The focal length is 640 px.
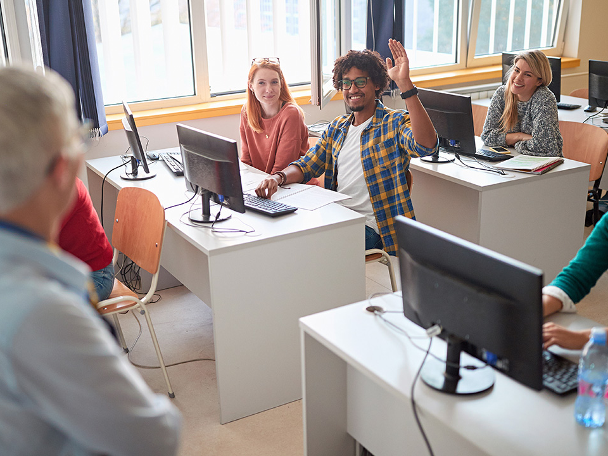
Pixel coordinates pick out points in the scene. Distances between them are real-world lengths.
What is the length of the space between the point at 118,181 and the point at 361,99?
4.28 feet

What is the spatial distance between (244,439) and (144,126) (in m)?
2.18

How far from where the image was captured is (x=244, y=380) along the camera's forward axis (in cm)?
248

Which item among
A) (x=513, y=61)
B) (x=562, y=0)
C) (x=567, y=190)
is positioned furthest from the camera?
(x=562, y=0)

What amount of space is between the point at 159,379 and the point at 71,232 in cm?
82

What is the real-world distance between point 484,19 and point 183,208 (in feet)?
12.3

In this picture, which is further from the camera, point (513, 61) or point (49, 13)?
point (513, 61)

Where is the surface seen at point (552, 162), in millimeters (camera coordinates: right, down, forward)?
(1201, -317, 3160)

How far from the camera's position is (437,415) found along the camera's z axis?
53.7 inches

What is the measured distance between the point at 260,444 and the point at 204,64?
2641 millimetres

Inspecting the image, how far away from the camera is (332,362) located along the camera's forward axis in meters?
1.93

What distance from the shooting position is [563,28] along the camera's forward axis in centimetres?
575

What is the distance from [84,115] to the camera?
353cm

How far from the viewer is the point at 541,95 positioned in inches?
140

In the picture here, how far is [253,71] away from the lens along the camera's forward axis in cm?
336

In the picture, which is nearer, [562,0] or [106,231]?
[106,231]

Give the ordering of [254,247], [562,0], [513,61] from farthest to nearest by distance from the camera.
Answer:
1. [562,0]
2. [513,61]
3. [254,247]

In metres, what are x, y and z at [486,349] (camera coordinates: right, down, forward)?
(0.38, 0.25, 1.35)

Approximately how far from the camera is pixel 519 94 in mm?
3611

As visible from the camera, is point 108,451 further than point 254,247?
No

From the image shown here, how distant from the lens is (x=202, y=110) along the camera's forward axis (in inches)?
158

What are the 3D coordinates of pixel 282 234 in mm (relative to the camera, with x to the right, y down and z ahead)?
(-79, 22, 2372)

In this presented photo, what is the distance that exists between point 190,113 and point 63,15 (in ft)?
3.09
